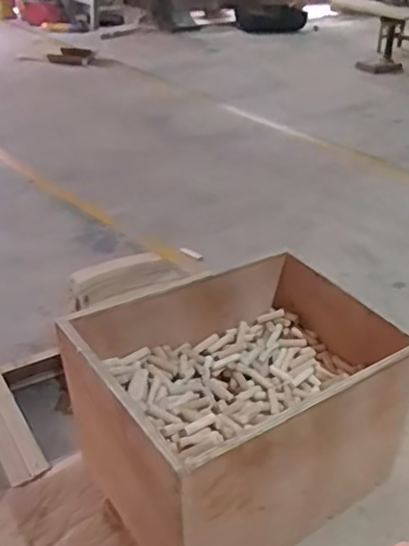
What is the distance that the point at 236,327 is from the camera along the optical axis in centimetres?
79.8

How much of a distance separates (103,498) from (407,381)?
41.2 cm

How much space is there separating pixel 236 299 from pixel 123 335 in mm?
160

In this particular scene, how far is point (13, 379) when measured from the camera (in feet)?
7.13

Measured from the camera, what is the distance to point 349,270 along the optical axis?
113.37 inches

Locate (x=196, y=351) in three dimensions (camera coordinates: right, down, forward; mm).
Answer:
(-7, 109, 764)

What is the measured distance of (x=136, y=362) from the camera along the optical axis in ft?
2.34

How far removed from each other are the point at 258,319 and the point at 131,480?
11.38 inches

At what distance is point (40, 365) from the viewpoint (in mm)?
2272

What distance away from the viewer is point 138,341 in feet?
2.37

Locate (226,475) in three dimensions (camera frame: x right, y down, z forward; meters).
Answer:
(0.020, 0.182, 0.494)

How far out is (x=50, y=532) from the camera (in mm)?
700

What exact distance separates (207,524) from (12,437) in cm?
171.5

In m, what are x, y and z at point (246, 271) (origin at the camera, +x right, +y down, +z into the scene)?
(0.059, 0.003, 0.762)

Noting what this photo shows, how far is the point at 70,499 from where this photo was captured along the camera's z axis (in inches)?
28.79

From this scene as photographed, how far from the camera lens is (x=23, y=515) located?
73.9 centimetres
